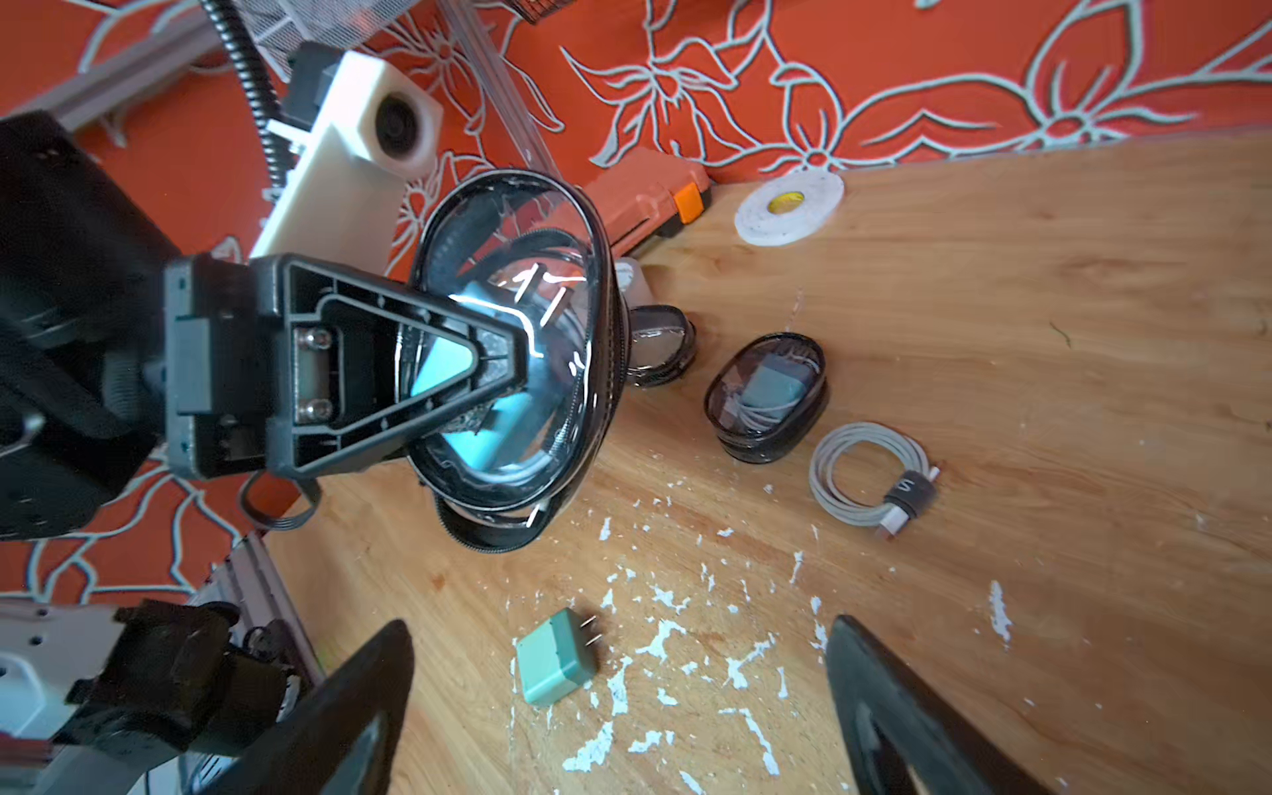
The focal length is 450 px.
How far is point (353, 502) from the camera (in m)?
0.560
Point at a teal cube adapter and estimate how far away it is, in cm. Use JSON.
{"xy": [554, 655], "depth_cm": 29.9}
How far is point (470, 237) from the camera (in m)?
0.167
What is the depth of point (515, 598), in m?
0.372
